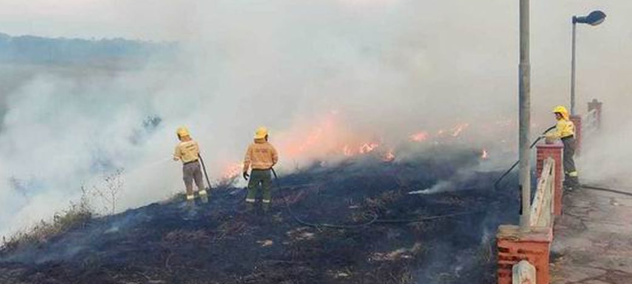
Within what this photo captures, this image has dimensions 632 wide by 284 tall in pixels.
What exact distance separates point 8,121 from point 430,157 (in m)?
24.0

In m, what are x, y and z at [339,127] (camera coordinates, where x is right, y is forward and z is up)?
(0.78, 20.28, 0.49)

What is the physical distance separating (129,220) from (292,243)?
13.9 ft

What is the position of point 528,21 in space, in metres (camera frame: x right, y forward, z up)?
(1.54, 4.35, 0.88)

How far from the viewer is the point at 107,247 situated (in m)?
10.6

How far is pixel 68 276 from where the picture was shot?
9.04 m

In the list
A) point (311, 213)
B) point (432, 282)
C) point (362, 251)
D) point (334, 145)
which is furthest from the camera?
point (334, 145)

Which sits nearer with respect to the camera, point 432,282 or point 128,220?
point 432,282

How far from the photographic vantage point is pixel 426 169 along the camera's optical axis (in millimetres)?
15886

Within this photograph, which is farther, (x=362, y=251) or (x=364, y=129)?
(x=364, y=129)

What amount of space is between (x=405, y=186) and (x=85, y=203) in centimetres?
757

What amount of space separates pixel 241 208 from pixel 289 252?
3.21m

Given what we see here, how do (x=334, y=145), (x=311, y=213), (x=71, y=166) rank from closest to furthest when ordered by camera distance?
(x=311, y=213), (x=334, y=145), (x=71, y=166)

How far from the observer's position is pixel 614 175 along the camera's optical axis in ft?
45.2

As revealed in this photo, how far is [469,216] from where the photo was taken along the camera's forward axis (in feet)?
35.8

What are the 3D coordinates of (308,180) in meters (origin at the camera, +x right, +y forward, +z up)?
(-0.21, 15.33, -1.00)

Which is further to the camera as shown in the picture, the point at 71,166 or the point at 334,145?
the point at 71,166

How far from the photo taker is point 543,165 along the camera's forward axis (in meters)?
9.62

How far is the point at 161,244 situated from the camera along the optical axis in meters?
10.5

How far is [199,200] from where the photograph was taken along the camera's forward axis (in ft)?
45.4

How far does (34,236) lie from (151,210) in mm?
2552

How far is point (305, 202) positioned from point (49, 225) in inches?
218

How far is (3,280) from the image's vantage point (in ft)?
30.1
